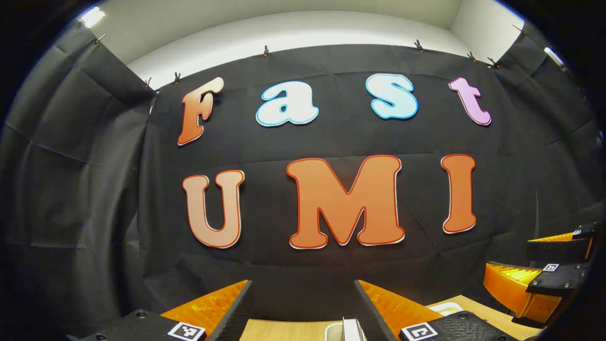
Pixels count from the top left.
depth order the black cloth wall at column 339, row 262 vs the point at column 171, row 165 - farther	point at column 171, row 165
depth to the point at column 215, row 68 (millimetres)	730
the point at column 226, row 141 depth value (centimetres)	64.9
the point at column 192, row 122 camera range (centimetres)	69.3
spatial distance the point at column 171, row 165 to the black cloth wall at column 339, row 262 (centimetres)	74.0
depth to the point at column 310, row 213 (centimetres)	57.3
